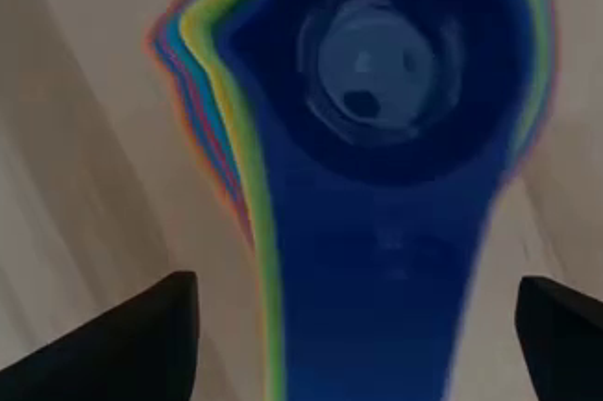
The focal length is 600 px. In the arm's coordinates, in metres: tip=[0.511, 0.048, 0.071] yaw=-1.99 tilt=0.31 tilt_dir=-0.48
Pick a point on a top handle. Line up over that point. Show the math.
Top handle: at (363, 364)
Going straight down, the gripper lands at: (371, 302)
Error right in the image ≈ -0.001 m
Error up in the image ≈ -0.012 m
Image right, in the arm's axes = (cos(yaw), sin(yaw)) = (cos(-1.99), sin(-1.99)) = (-0.407, -0.913)
Image up, in the arm's axes = (-sin(yaw), cos(yaw)) = (0.913, -0.407)
Move = error right · image right + error up · image up = -0.001 · (-0.407, -0.913) + (-0.012) · (0.913, -0.407) = (-0.011, 0.006) m
Goal = tip + move = (0.511, 0.048) + (-0.011, 0.006) = (0.500, 0.054) m
Length of the move = √((-0.011)² + 0.006²) = 0.013 m
Lined up already (within 0.02 m)? 0.013 < 0.02, so yes
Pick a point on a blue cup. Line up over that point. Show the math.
Blue cup: at (372, 50)
Going straight down, the gripper lands at: (371, 302)
Error right in the image ≈ 0.001 m
Error up in the image ≈ 0.050 m
Image right, in the arm's axes = (cos(yaw), sin(yaw)) = (cos(-1.99), sin(-1.99)) = (-0.407, -0.913)
Image up, in the arm's axes = (-sin(yaw), cos(yaw)) = (0.913, -0.407)
Move = error right · image right + error up · image up = 0.001 · (-0.407, -0.913) + 0.050 · (0.913, -0.407) = (0.045, -0.021) m
Goal = tip + move = (0.511, 0.048) + (0.045, -0.021) = (0.556, 0.027) m
Length of the move = √(0.045² + (-0.021)²) = 0.050 m
Lined up already (within 0.02 m)? 0.050 ≥ 0.02, so no
